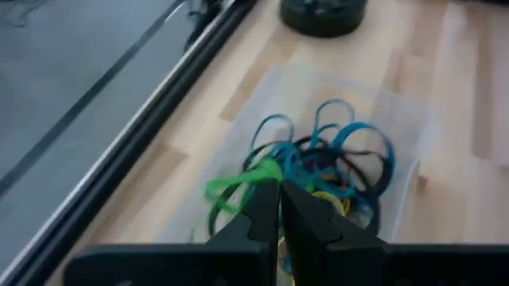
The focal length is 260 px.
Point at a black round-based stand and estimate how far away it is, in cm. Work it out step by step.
Pixel: (320, 18)
Opposite edges: (281, 18), (362, 18)
Size in the image = 362 − 281 = 81 px
Actual size ≈ 11.3 cm
Distance from the camera = focal length × actual size ÷ size in the image = 260 × 11.3 ÷ 81 = 36.3 cm
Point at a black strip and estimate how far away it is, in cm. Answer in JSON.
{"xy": [40, 263], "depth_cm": 21.5}
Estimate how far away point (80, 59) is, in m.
1.668
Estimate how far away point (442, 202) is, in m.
0.238
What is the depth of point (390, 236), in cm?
22.6
